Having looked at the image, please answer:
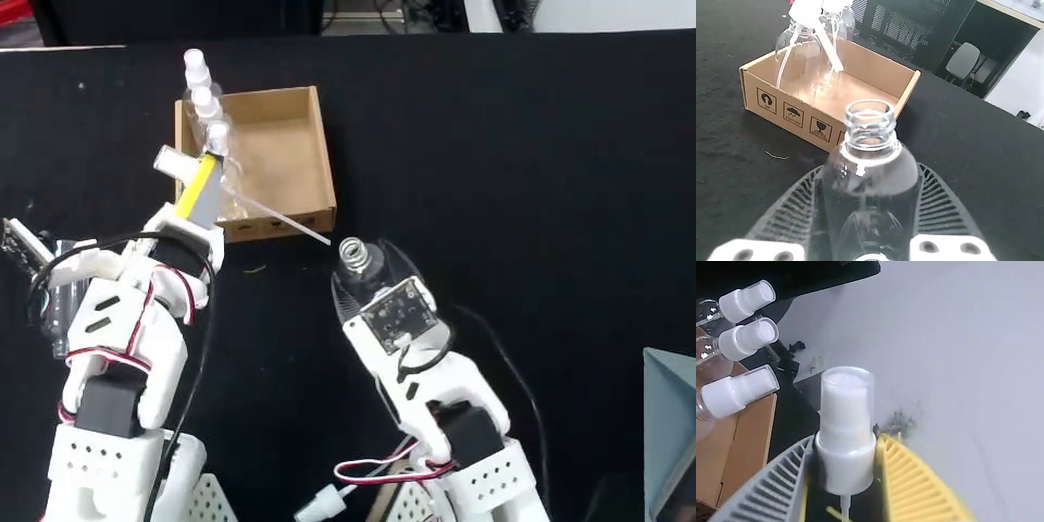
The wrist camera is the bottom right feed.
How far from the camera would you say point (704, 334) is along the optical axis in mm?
232

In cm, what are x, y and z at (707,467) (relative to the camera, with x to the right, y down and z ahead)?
(-16.2, 7.5, 30.6)

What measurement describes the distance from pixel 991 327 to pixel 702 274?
0.817 metres

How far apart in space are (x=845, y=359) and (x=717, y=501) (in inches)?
43.02

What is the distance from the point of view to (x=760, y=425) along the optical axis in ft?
1.095

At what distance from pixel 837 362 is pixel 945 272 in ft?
1.877

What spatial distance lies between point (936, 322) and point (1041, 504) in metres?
0.686

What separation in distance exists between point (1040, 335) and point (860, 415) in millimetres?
927

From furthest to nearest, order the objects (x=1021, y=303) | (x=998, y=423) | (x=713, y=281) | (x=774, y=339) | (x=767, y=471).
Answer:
(x=1021, y=303), (x=998, y=423), (x=713, y=281), (x=774, y=339), (x=767, y=471)

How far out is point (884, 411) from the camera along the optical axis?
3.521ft

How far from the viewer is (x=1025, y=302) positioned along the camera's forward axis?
37.75 inches

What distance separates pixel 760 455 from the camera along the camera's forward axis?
0.305m

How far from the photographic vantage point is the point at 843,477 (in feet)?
0.374

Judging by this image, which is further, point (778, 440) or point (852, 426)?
point (778, 440)

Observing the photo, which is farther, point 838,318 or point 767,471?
point 838,318

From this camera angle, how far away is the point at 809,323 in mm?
1663

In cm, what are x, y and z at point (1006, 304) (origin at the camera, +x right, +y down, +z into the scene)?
(42.9, -27.4, 100.3)

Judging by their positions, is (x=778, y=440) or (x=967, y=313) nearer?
(x=778, y=440)

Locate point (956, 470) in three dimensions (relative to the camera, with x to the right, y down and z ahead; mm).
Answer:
(228, 209, 826)

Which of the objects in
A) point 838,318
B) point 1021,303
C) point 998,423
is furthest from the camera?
point 838,318

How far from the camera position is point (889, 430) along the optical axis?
1.020 m

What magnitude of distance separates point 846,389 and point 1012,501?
744mm

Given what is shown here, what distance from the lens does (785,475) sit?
0.099 m
